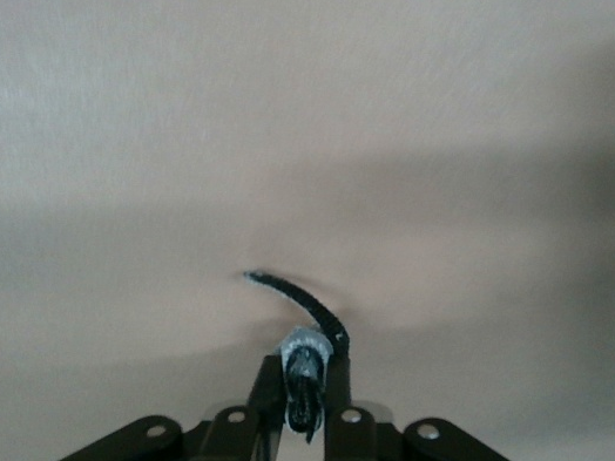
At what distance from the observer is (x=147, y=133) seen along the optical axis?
0.163 meters

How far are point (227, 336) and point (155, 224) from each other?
0.051 meters

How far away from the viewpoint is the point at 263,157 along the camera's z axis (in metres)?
0.165

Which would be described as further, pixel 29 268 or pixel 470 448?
pixel 29 268

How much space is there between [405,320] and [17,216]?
5.88 inches

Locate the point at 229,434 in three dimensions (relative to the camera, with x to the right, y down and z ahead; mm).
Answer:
(-19, 50, 112)

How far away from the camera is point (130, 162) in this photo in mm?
165

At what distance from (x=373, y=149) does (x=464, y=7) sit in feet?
0.189

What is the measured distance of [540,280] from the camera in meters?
0.176

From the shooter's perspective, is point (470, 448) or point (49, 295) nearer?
point (470, 448)

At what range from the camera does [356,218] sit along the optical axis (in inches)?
6.69

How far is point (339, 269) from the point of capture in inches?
6.85

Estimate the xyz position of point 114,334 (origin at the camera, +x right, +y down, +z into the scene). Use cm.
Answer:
(-7.4, 4.0, 17.9)

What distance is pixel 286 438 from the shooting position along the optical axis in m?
0.189

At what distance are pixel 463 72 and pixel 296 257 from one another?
9.1 cm

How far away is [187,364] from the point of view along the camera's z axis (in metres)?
0.182

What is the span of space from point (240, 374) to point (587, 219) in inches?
5.91

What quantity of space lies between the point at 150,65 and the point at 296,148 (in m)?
0.057

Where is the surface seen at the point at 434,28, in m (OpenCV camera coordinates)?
(0.044, -0.070, 0.156)

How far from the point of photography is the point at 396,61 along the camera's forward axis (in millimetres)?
158
